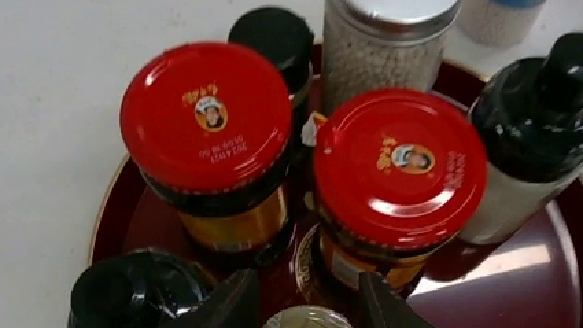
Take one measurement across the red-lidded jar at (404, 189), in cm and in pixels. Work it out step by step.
True size ~ 6.2 cm
Endpoints: (317, 189), (483, 189)
Apparent size = 483 - 317 = 166 px
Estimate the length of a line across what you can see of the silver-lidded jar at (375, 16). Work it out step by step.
True size ~ 5.3 cm
Endpoints: (325, 15), (453, 19)
Apparent size = sqrt((453 - 325)**2 + (19 - 15)**2) = 128 px
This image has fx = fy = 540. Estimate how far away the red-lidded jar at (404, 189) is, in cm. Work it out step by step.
Distance = focal length * true size / apparent size = 540 * 6.2 / 166 = 20.2 cm
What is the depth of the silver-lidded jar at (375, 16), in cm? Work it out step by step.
Distance = focal length * true size / apparent size = 540 * 5.3 / 128 = 22.4 cm
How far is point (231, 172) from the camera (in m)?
0.198
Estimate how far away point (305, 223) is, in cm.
33.3
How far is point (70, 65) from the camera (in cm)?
37.2
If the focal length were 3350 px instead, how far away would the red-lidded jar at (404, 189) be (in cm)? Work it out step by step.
Distance = focal length * true size / apparent size = 3350 * 6.2 / 166 = 125.1 cm
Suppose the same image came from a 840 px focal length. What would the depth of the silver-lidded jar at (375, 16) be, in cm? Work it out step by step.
Distance = focal length * true size / apparent size = 840 * 5.3 / 128 = 34.8 cm
